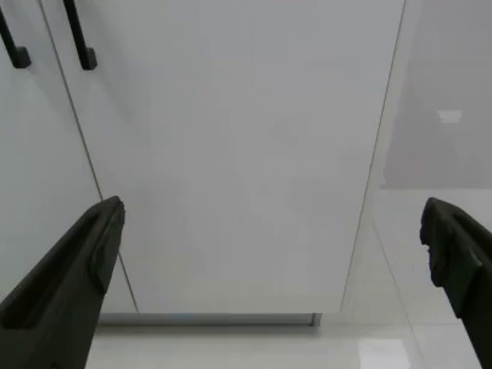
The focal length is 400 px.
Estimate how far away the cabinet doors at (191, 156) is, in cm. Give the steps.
True size ≈ 37.2 cm
Opposite edges: (90, 156), (372, 156)
Apparent size = 372 − 90 = 282 px
Distance = focal length × true size ÷ apparent size = 400 × 37.2 ÷ 282 = 52.8 cm
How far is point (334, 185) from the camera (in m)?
0.544
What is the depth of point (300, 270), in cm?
65.9
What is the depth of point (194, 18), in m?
0.416
